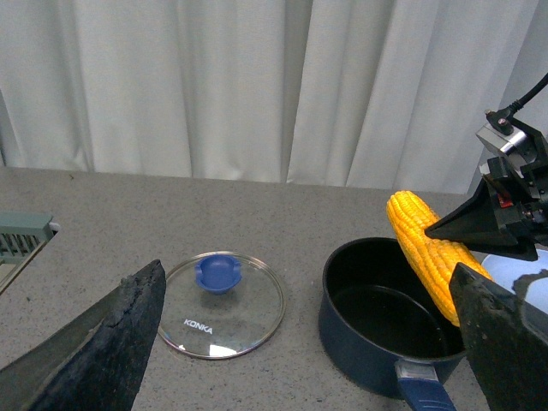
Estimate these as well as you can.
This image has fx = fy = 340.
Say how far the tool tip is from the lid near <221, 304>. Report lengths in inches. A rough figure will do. 14
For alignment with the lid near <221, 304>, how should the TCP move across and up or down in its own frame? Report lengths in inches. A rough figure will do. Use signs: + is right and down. (-3, 10)
